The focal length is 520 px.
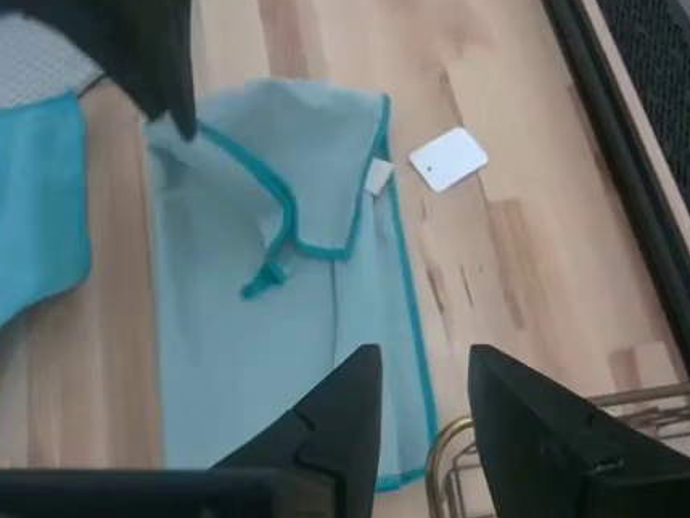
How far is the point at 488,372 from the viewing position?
88 mm

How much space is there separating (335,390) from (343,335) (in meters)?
0.247

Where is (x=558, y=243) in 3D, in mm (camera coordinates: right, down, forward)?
(146, -10, 348)

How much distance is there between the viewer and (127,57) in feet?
0.711

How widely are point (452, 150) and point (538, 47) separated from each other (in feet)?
0.393

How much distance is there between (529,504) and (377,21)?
15.94 inches

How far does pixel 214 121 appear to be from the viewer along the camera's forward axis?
14.92 inches

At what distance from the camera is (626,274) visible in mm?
341

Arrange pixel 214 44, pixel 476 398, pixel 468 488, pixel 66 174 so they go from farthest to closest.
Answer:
pixel 214 44, pixel 66 174, pixel 468 488, pixel 476 398

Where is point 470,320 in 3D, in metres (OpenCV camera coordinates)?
(0.081, 0.040, 0.330)

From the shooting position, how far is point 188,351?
0.324 m

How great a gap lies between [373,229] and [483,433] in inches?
10.46

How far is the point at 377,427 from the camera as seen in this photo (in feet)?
0.285

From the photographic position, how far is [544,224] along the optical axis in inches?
13.89

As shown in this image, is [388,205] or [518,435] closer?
[518,435]

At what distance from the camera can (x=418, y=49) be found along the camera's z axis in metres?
0.403

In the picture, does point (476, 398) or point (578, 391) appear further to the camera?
point (578, 391)
